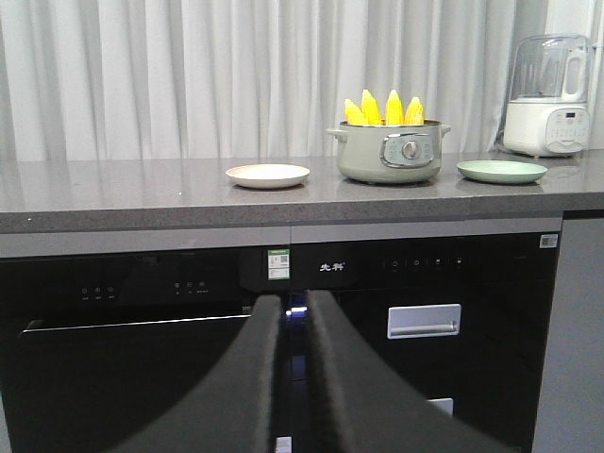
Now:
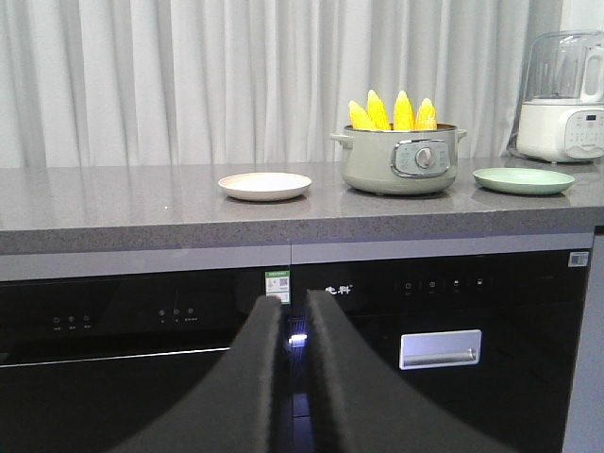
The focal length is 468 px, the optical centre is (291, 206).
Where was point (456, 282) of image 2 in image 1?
[437, 261]
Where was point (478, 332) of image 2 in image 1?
[458, 306]
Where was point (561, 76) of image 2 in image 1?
[543, 77]
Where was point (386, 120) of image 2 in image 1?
[378, 116]
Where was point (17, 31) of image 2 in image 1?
[41, 35]
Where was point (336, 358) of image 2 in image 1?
on the gripper
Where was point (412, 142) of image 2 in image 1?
[400, 135]
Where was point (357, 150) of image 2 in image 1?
[351, 143]
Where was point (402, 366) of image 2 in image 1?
[390, 336]
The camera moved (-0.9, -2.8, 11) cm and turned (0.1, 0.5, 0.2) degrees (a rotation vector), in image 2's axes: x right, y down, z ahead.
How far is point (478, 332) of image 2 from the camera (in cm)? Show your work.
Same point in image 1: (458, 306)
Lens distortion: small
Corrected for the turn = (458, 306) rotated by (-0.1, -0.5, -0.2) degrees = (454, 306)
Parallax in y = 306 - 332 = -26 px
Pixels from centre = 306 - 206 = 100 px
Depth = (focal length * move down - pixels from centre * move ahead) / parallax = (468 * (-2.8) - 100 * 11) / (-26) = (-1310.4 - 1100) / (-26) = -2410.4 / (-26) = 92.7 cm
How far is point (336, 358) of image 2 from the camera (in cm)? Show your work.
Same point in image 1: it moves with the camera, so can't triangulate
Depth by eye: about 8.6 cm
